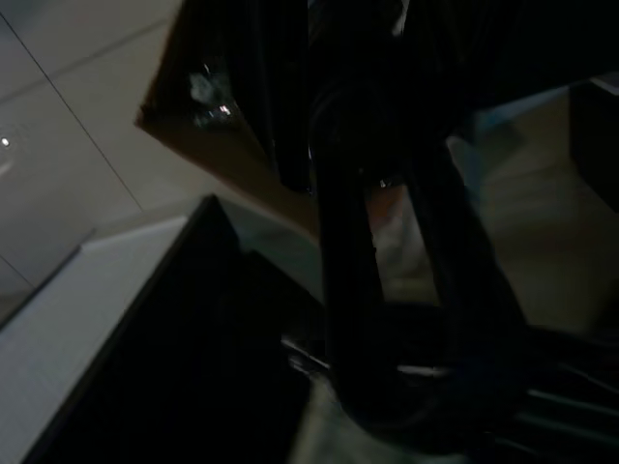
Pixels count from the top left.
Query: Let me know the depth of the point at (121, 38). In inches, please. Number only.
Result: 28.9
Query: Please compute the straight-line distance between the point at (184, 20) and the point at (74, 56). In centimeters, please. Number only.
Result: 36.9
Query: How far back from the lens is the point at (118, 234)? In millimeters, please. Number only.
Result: 907
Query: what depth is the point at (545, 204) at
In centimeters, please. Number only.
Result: 84.8
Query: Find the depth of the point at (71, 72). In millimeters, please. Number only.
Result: 785
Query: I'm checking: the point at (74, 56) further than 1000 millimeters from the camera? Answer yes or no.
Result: no
